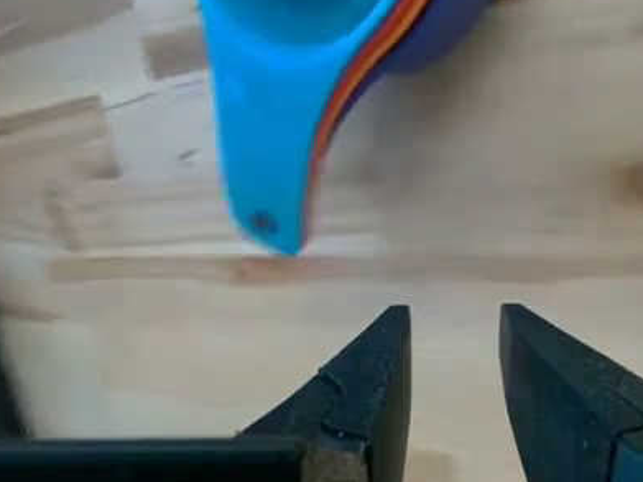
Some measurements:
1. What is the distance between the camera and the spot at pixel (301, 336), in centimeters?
26.4 cm
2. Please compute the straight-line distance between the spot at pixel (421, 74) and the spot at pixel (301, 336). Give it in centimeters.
13.6 cm
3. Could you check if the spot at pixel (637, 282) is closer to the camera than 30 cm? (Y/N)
Y
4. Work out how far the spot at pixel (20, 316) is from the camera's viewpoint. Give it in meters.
0.407 m
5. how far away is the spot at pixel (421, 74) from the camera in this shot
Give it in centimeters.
19.3 cm
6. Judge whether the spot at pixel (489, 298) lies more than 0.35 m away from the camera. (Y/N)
N
